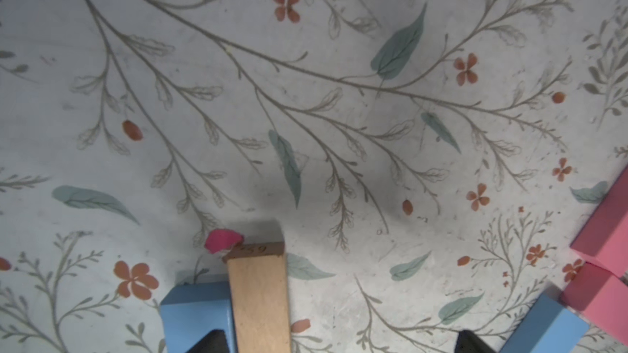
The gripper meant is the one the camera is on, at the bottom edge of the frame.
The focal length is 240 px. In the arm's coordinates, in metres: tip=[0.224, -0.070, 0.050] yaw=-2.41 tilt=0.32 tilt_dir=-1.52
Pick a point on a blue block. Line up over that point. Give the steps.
Blue block: pixel (548, 333)
Spot straight below the gripper: (326, 286)
Error right in the image ≈ 0.134 m
Error up in the image ≈ -0.035 m
Image right, in the arm's axes = (cos(yaw), sin(yaw)) = (cos(-2.41), sin(-2.41)) = (-0.744, -0.668)
Image up, in the arm's axes = (-sin(yaw), cos(yaw)) = (0.668, -0.744)
Move = error right × image right + error up × image up = 0.134 × (-0.744, -0.668) + (-0.035) × (0.668, -0.744) = (-0.123, -0.063) m
New position = tip + move = (0.224, -0.070) + (-0.123, -0.063) = (0.101, -0.133) m
Length of the move = √((-0.123)² + (-0.063)²) = 0.138 m
Already lined up (within 0.02 m)? 0.138 ≥ 0.02, so no
